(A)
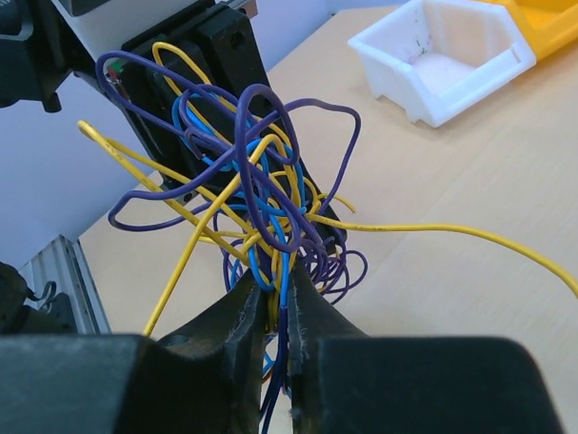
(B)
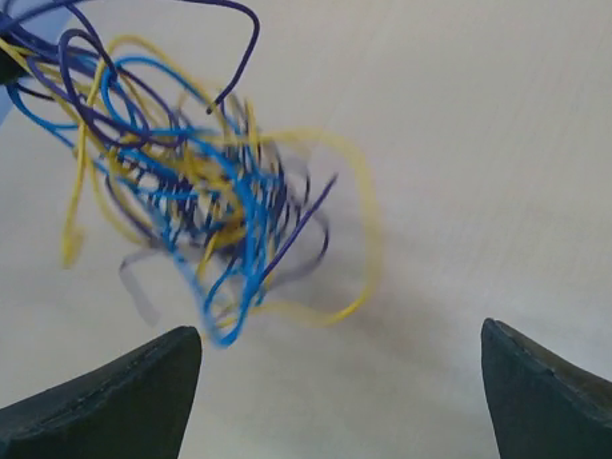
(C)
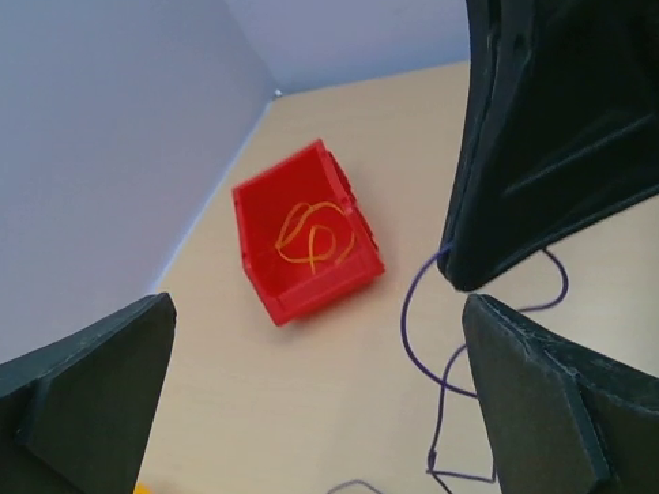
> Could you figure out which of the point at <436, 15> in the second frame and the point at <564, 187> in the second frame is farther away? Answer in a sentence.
The point at <436, 15> in the second frame sits farther back.
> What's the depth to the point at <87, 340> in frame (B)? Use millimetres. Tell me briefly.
Close to 363 mm.
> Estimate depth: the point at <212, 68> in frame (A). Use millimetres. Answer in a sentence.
It's about 170 mm away.
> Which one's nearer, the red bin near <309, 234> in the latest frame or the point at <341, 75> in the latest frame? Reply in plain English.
Looks like the red bin near <309, 234> in the latest frame.
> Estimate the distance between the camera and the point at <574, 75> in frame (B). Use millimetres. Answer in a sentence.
The depth is 237 mm.
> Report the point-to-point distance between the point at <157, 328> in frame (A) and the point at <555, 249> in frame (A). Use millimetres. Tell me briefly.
Straight line: 388 mm.
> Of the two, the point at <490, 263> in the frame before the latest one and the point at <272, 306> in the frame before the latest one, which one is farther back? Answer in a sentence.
I think the point at <272, 306> in the frame before the latest one.
